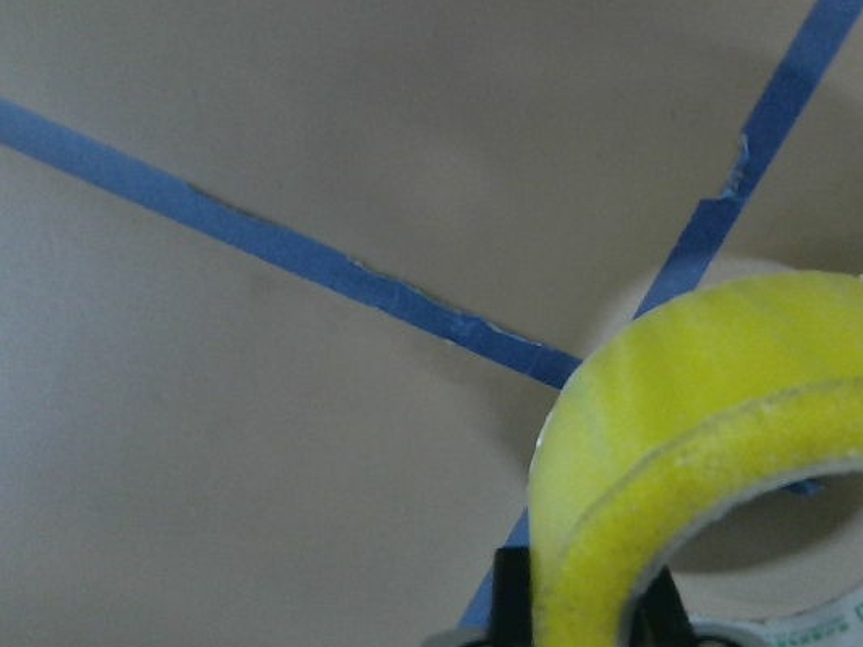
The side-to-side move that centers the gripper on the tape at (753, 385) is 2.5 cm to the right.
